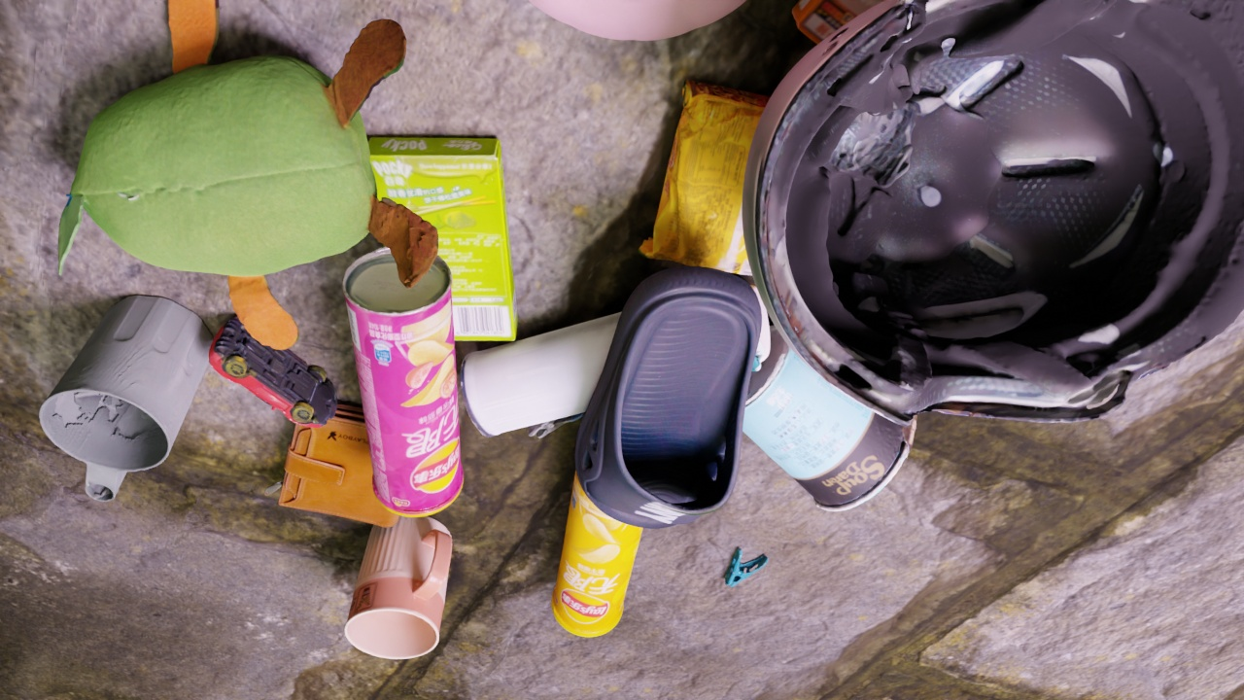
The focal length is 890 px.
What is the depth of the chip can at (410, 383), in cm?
63.9
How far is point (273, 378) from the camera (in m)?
0.67
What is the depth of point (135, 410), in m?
0.62
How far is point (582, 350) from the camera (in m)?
0.62
